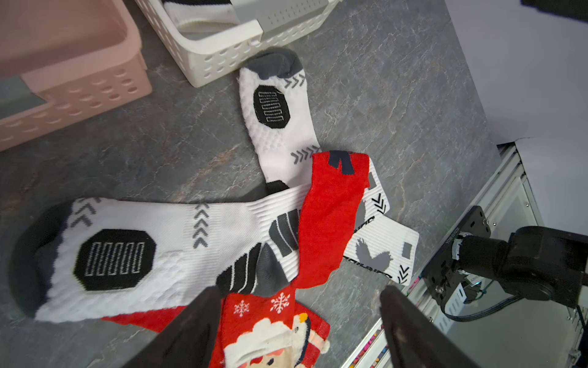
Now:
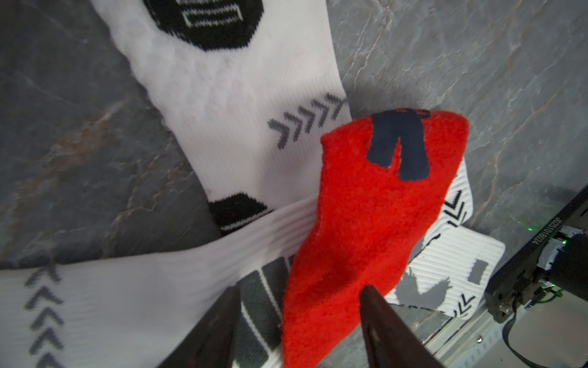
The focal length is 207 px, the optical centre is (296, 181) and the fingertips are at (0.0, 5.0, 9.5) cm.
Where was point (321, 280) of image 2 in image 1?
[313, 213]
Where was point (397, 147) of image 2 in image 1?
[340, 161]
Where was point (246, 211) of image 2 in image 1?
[281, 187]
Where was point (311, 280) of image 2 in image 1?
[309, 212]
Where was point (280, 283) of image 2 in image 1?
[295, 221]
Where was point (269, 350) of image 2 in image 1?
[292, 249]
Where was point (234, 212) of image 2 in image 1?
[276, 187]
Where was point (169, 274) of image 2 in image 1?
[247, 210]
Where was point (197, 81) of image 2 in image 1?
[268, 138]
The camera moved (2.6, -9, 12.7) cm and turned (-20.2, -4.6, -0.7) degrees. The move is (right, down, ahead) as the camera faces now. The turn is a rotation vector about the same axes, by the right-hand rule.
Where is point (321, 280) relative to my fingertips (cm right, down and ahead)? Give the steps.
In image 1: (313, 213)
Lens distortion: small
Corrected for the turn = (313, 213) rotated by (20.2, 4.6, 0.7) degrees = (330, 139)
Disparity in y = 139 − 280 = -141 px
Pixels from centre = 139 − 181 = -42 px
Depth = (focal length × move down − pixels from centre × move ahead) / disparity = (207 × (-9) − (-42) × 12.7) / (-141) = (-1863 − (-533.4)) / (-141) = -1329.6 / (-141) = 9.4 cm
Right of the camera ≈ 1.2 cm
Down from the camera ≈ 4.2 cm
From the fingertips = (right, down, depth) − fingertips = (1.2, 4.2, 9.4) − (0.0, 5.0, 9.5) = (1.2, -0.8, -0.1) cm
Between the fingers? yes
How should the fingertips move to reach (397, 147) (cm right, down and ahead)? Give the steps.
In image 1: (340, 161)
Lens distortion: small
Corrected for the turn = (340, 161) rotated by (20.2, 4.6, 0.7) degrees = (364, 81)
Disparity in y = 81 − 147 = -66 px
Pixels from centre = 81 − 181 = -100 px
Depth = (focal length × move down − pixels from centre × move ahead) / disparity = (207 × (-9) − (-100) × 12.7) / (-66) = (-1863 − (-1270)) / (-66) = -593 / (-66) = 9.0 cm
Right of the camera = (x − centre x) × depth / focal length = (397 − 296) × 9.0 / 207 = 4.4 cm
Down from the camera = (y − centre y) × depth / focal length = (147 − 181) × 9.0 / 207 = -1.5 cm
From the fingertips = (right, down, depth) − fingertips = (4.4, -1.5, 9.0) − (0.0, 5.0, 9.5) = (4.4, -6.5, -0.5) cm
Between the fingers? no
